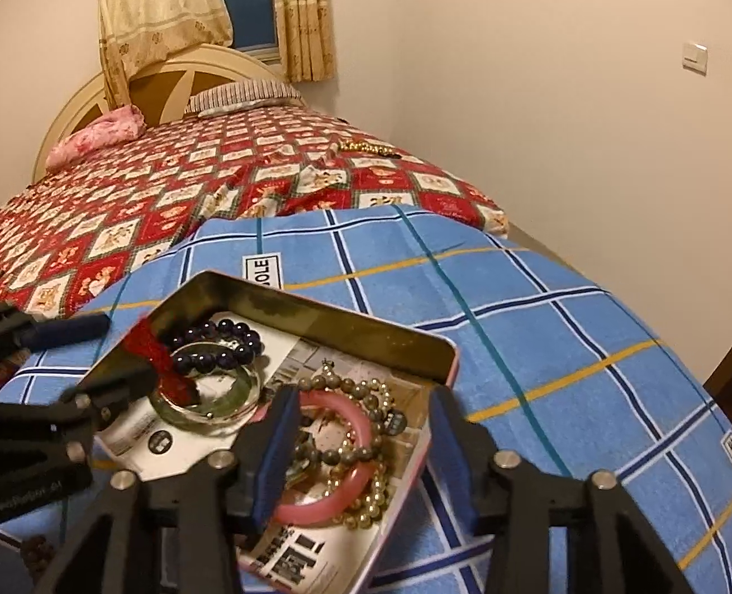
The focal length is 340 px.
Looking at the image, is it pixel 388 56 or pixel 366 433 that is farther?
pixel 388 56

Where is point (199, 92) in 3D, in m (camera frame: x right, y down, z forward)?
(-1.005, -1.262, 1.636)

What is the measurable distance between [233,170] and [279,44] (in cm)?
171.3

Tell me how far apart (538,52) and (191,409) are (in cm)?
149.5

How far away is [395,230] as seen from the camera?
34.4 centimetres

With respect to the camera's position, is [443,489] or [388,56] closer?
[443,489]

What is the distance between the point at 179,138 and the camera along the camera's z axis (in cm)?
109.8

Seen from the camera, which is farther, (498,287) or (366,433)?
(498,287)

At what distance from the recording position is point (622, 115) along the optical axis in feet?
2.473

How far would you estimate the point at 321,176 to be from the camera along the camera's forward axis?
1.626 feet

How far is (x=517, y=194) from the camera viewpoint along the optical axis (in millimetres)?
1348

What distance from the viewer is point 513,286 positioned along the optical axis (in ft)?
0.898

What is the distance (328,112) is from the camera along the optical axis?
2.109 m

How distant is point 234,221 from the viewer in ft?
1.158

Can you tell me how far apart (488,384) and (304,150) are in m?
0.644

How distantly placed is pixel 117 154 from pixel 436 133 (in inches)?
65.00

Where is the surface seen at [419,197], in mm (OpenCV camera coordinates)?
(78, -144, 479)

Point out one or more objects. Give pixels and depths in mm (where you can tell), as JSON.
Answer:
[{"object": "pink bangle", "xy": [333, 490]}, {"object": "blue checked cloth", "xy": [537, 329], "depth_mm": 236}, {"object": "grey-brown bead strand", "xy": [361, 454]}]
